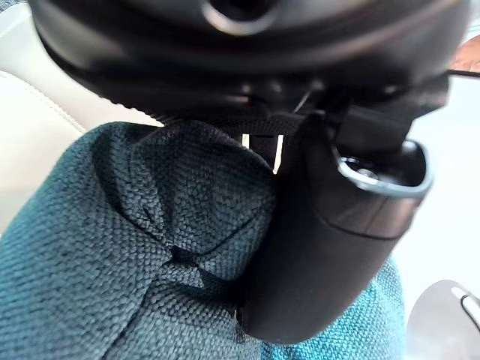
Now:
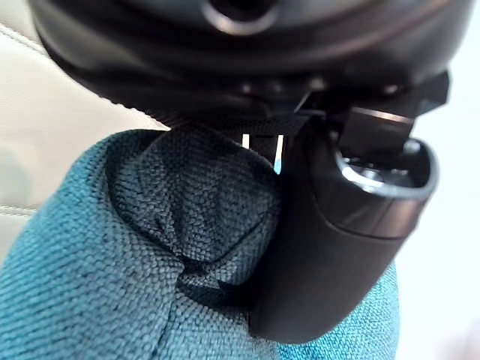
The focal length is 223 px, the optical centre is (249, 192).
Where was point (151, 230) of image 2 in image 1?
moved
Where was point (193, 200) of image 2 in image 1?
moved
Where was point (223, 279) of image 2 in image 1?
moved
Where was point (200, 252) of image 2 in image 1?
moved
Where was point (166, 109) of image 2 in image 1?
on the gripper
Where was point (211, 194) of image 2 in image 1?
moved
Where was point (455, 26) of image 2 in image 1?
on the gripper
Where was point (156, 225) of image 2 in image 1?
moved
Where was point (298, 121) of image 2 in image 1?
on the gripper
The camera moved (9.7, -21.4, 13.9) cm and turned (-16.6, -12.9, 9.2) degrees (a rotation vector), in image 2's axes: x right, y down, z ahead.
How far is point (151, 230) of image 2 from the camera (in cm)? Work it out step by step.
Match in image 1: it moved, so can't triangulate
Depth ≈ 5.2 cm
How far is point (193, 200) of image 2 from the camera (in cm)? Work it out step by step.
Match in image 1: it moved, so can't triangulate
Depth ≈ 5.3 cm
